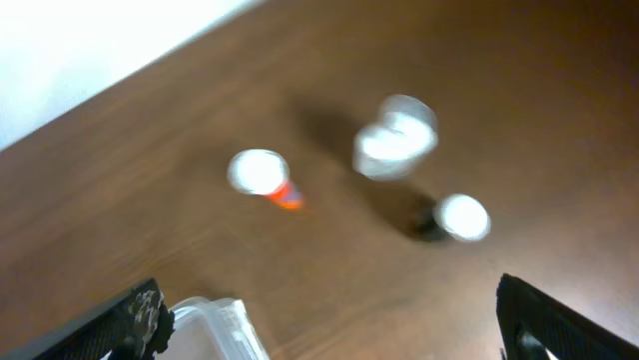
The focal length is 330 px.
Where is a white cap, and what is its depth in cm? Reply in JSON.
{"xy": [462, 218], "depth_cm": 24.7}
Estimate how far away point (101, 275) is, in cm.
37.8
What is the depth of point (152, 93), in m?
0.426
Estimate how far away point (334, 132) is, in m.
0.388
